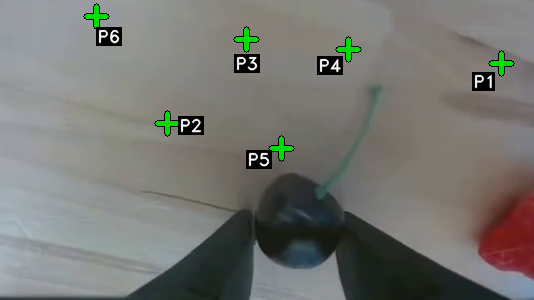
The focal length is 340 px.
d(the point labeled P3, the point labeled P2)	3.1 cm
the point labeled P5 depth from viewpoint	9.6 cm
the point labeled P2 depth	9.2 cm
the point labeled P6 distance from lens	8.4 cm
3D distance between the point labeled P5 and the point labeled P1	6.3 cm
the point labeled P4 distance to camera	8.8 cm
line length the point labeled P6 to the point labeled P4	6.2 cm
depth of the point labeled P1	9.2 cm
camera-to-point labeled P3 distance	8.7 cm
